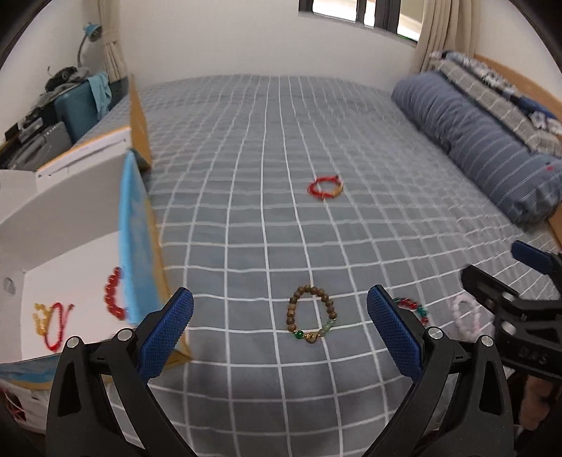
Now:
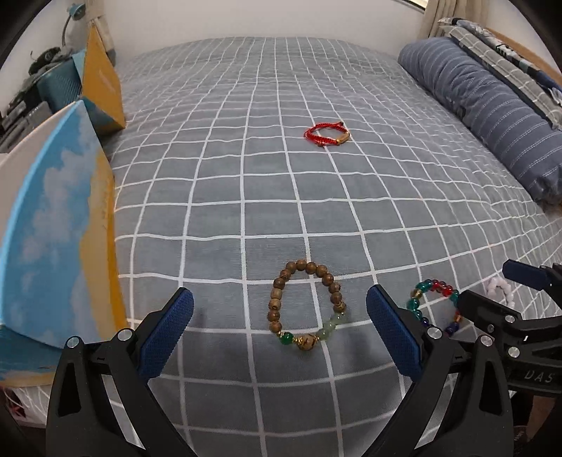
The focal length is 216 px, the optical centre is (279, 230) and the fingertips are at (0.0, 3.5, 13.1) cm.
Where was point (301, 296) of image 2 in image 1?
[308, 309]
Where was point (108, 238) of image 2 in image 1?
[158, 267]
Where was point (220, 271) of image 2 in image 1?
[254, 293]
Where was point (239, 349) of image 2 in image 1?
[268, 342]
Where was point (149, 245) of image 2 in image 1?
[199, 274]
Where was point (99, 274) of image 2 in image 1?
[156, 295]
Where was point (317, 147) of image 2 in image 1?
[317, 200]
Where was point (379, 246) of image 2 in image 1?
[361, 275]
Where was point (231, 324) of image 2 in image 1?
[263, 326]
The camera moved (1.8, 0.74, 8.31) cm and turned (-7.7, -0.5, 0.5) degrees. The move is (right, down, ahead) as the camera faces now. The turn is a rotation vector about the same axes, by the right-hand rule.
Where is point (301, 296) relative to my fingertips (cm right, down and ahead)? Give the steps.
In image 1: (308, 309)
Lens distortion: too large to triangulate
Estimated depth ≈ 14.8 cm
Right of the camera ≈ 1.6 cm
Down from the camera ≈ 4.7 cm
From the fingertips = (right, down, depth) − fingertips = (1.6, 4.7, 14.8) − (0.0, 3.5, 13.1) = (1.6, 1.2, 1.7) cm
If I closed now, would that point be between the fingertips? maybe
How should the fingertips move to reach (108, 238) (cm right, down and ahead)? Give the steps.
In image 1: (158, 267)
Lens distortion: too large to triangulate
Estimated depth ≈ 15.3 cm
Right of the camera ≈ -15.8 cm
Down from the camera ≈ 0.7 cm
From the fingertips = (right, down, depth) − fingertips = (-15.8, 0.7, 15.3) − (0.0, 3.5, 13.1) = (-15.8, -2.8, 2.2) cm
If I closed now, would that point be between the fingertips? no
